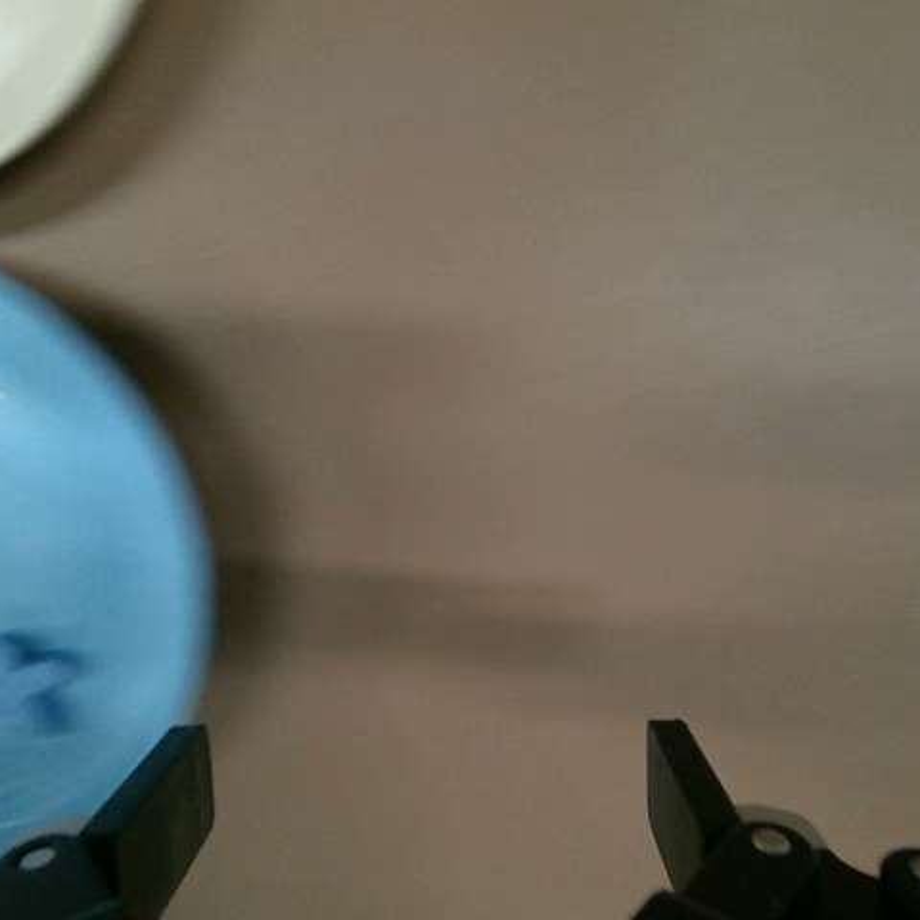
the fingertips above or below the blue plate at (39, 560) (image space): below
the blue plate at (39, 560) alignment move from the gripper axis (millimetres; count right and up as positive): -126, 21
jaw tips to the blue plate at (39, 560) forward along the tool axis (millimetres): 71
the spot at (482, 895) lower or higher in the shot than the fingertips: lower
